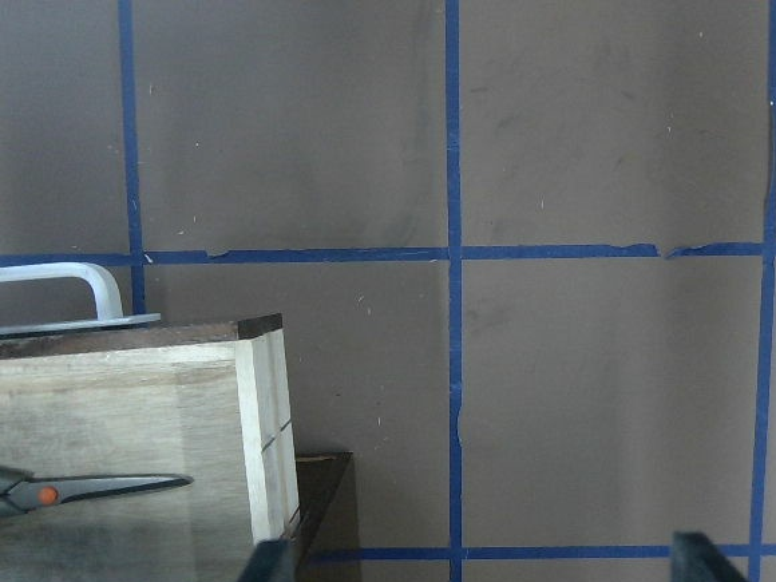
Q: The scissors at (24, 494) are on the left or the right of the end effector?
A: left
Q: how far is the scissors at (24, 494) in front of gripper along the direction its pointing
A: approx. 0.19 m
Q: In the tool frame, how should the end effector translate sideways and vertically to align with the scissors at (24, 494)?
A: 0.25 m left; 0.06 m down
